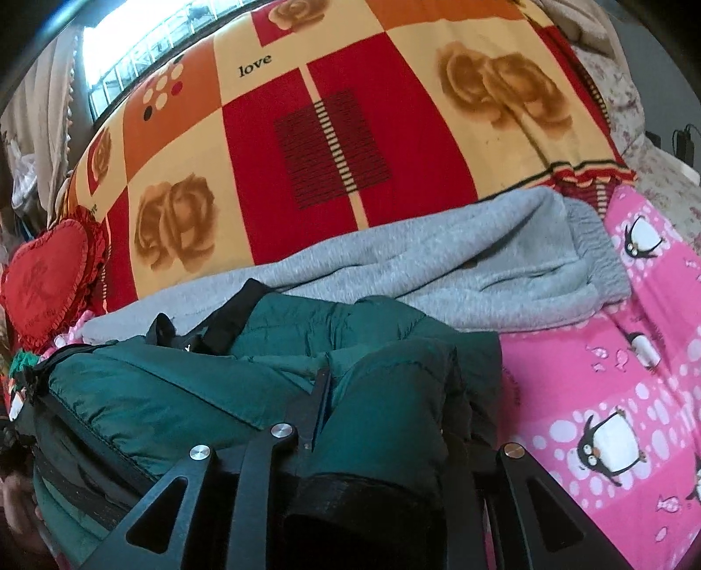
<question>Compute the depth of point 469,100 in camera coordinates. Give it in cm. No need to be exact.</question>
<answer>23</answer>
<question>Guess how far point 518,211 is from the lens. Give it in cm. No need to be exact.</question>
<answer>20</answer>
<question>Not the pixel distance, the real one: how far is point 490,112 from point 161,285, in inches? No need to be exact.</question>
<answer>21</answer>
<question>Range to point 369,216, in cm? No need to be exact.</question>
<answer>29</answer>
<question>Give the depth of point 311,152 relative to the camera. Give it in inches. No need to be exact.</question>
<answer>11</answer>
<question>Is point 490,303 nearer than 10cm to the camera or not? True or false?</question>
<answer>false</answer>
